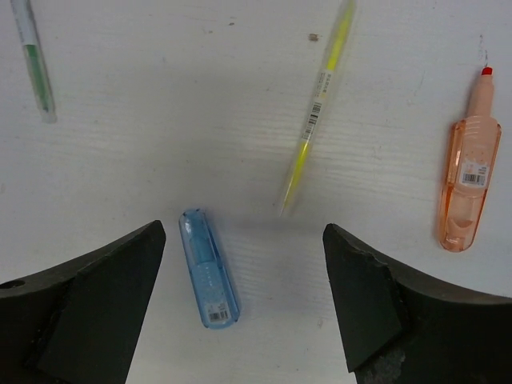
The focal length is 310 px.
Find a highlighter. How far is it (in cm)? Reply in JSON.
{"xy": [475, 135], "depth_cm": 19.1}
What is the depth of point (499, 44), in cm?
19.5
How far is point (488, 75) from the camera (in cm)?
19.1
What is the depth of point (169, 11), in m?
0.21
